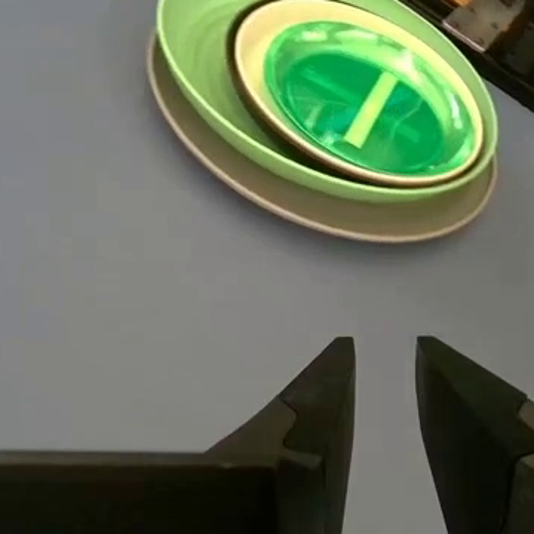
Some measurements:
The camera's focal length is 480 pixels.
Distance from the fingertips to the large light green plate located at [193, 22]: 303mm.
